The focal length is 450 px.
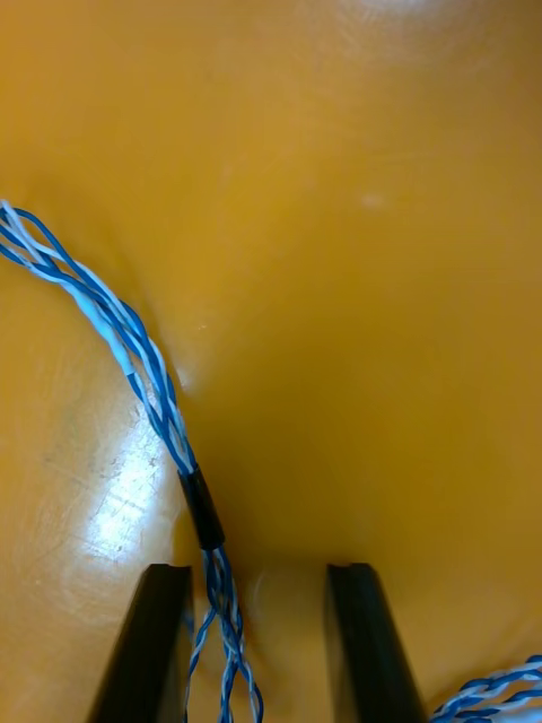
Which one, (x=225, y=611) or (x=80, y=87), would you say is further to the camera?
(x=225, y=611)

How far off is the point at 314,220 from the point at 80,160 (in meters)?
0.05

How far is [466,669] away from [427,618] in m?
0.02

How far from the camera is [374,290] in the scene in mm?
86

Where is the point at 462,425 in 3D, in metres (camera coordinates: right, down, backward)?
(0.040, 0.013, -0.089)

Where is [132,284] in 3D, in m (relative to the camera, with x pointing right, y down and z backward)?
(-0.027, -0.016, -0.093)

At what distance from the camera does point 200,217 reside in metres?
0.09

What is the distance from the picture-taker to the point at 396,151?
0.08 m

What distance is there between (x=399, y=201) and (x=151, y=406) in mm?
64

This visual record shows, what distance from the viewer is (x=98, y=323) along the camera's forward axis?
0.298 ft

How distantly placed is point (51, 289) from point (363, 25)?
0.259 feet

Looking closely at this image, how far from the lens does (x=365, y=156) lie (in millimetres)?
81

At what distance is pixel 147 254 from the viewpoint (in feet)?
0.30

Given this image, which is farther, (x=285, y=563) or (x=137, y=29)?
(x=285, y=563)

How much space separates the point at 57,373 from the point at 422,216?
84 millimetres

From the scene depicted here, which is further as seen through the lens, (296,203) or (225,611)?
(225,611)

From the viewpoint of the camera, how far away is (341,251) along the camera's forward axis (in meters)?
0.09

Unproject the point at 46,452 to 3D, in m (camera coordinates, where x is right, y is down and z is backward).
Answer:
(-0.052, 0.022, -0.106)

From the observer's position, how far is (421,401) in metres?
0.09

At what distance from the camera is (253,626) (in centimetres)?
10.8
